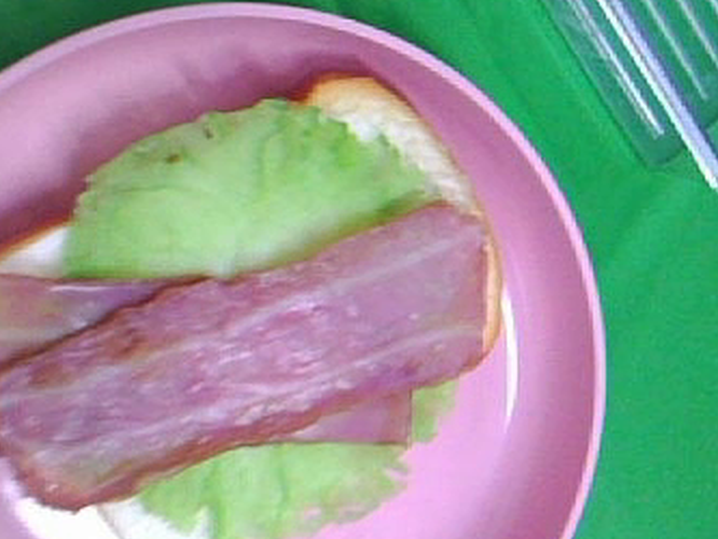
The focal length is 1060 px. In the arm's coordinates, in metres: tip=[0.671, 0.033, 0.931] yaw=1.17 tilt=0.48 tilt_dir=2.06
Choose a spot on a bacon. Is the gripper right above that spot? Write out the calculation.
Bacon: pixel (214, 367)
Where the gripper would land: (192, 245)
Gap right in the image ≈ 0.006 m
Gap up in the image ≈ -0.031 m
Image right, in the arm's axes = (cos(yaw), sin(yaw)) = (cos(1.17), sin(1.17)) = (0.390, 0.921)
Image up, in the arm's axes = (-sin(yaw), cos(yaw)) = (-0.921, 0.390)
Move = gap right × image right + gap up × image up = 0.006 × (0.390, 0.921) + (-0.031) × (-0.921, 0.390) = (0.031, -0.007) m
Goal = tip + move = (0.671, 0.033) + (0.031, -0.007) = (0.702, 0.026) m
Distance to move = √(0.031² + (-0.007)²) = 0.032 m
Lined up (within 0.02 m)? 0.032 ≥ 0.02, so no
